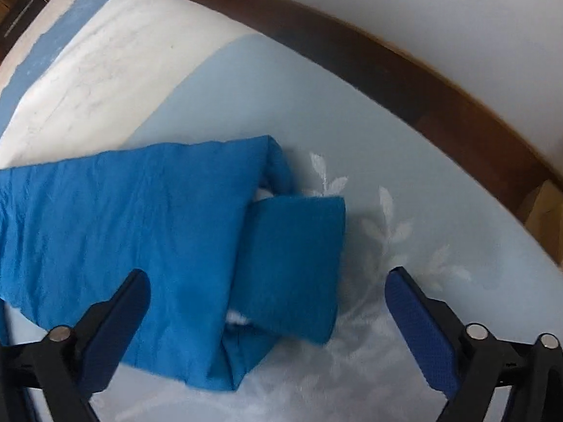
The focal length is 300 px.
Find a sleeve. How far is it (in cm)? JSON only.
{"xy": [291, 258], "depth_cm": 10.8}
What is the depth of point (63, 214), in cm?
17.4
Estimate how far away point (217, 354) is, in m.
0.106
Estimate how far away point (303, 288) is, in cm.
10.5
